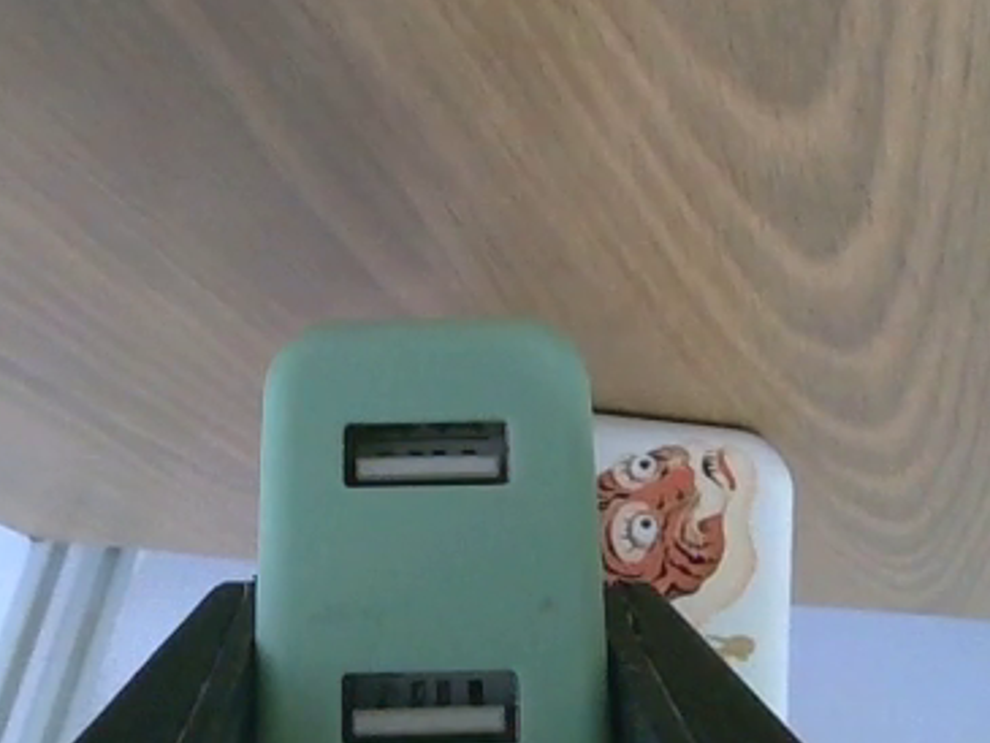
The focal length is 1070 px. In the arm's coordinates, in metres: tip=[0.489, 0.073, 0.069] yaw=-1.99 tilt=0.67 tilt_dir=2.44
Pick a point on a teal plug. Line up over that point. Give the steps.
Teal plug: at (429, 568)
Going straight down, the gripper lands at: (529, 167)
Offset right in the picture ≈ -0.001 m
Offset up in the picture ≈ 0.020 m (measured parallel to the ground, though from here the point appears below the landing spot)
Picture right, in the arm's axes = (cos(yaw), sin(yaw)) = (cos(-1.99), sin(-1.99)) = (-0.407, -0.913)
Picture up, in the arm's axes = (-sin(yaw), cos(yaw)) = (0.913, -0.407)
Move = offset right * picture right + offset up * picture up = -0.001 * (-0.407, -0.913) + 0.020 * (0.913, -0.407) = (0.019, -0.007) m
Goal = tip + move = (0.489, 0.073) + (0.019, -0.007) = (0.508, 0.066) m
Distance to move = sqrt(0.019^2 + (-0.007)^2) = 0.02025 m
Already lined up (within 0.02 m)? 0.02025 >= 0.02, so no
